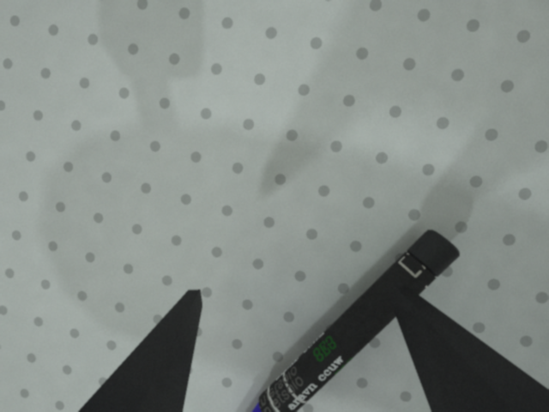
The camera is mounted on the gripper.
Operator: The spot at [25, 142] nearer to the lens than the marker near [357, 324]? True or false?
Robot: False.
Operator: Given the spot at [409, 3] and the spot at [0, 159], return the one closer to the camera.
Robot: The closer one is the spot at [409, 3].
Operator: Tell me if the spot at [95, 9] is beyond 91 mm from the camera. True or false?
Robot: True.
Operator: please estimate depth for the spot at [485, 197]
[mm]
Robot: The camera is 129 mm from the spot at [485, 197].
